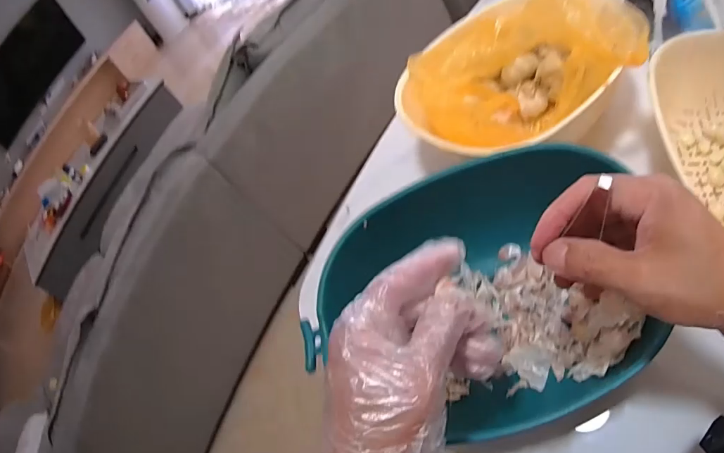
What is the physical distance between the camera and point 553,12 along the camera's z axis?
0.372 m

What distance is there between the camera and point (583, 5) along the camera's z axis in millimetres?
351

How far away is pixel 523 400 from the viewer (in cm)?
35.4

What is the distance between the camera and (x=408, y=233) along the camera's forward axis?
435 mm

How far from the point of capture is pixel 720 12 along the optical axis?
0.384m

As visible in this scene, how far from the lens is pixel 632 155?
44.1 centimetres

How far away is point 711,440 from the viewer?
197 millimetres

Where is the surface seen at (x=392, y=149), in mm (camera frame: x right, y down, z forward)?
(41, -108, 612)

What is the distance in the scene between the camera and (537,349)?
371mm

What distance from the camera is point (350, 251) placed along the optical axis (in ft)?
1.424

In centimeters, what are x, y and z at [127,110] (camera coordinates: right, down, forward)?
(-136.9, -61.7, 214.1)
